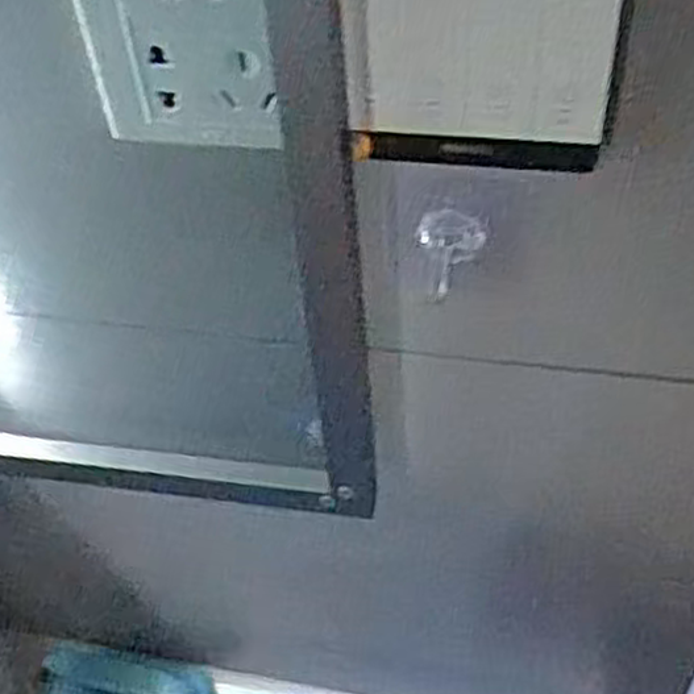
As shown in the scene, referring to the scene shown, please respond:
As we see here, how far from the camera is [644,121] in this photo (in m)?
0.298

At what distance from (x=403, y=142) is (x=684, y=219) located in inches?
4.03

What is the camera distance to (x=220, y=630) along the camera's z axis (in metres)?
0.662

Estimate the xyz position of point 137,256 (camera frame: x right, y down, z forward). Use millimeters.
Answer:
(-91, -40, 412)

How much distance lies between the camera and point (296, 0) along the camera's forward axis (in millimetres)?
288

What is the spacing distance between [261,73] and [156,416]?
0.211 meters

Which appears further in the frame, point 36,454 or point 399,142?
point 36,454

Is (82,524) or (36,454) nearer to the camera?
(36,454)

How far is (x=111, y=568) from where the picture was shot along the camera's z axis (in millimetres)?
623

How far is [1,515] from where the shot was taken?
0.584 metres

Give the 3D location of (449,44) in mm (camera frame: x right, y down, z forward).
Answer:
(31, -91, 286)

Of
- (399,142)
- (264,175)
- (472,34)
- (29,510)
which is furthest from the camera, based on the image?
(29,510)

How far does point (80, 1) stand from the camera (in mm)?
308

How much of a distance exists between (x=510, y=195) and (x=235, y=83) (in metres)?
0.101

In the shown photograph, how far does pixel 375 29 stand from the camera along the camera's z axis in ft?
0.949

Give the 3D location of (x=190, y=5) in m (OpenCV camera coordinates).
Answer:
(-0.050, -0.109, 0.302)

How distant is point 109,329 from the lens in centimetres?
44.6

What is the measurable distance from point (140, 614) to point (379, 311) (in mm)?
364

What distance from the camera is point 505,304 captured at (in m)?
0.382

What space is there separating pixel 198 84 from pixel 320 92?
4.4cm

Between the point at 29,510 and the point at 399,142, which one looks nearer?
the point at 399,142

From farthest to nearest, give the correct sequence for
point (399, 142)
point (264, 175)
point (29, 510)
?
point (29, 510) > point (264, 175) > point (399, 142)

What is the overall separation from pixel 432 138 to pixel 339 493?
196 mm
